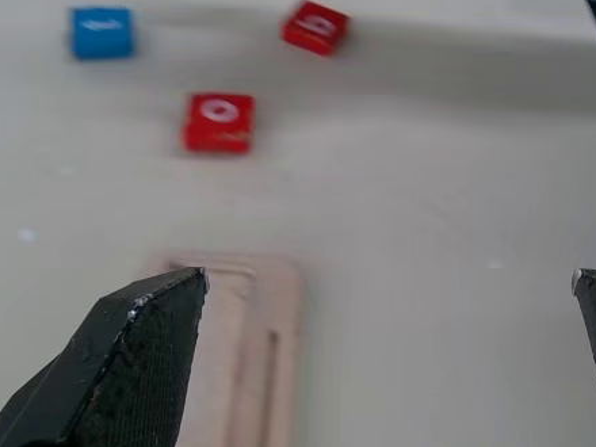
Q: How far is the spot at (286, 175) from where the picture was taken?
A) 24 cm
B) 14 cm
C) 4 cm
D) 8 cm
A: A) 24 cm
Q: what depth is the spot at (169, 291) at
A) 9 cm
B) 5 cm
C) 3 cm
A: A) 9 cm
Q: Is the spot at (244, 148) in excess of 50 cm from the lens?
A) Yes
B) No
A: B) No
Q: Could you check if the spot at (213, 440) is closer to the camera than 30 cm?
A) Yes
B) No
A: A) Yes
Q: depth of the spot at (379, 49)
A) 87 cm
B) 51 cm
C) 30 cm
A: C) 30 cm
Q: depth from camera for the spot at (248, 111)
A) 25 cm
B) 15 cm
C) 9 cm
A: A) 25 cm
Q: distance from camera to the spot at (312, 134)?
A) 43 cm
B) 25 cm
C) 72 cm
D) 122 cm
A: B) 25 cm
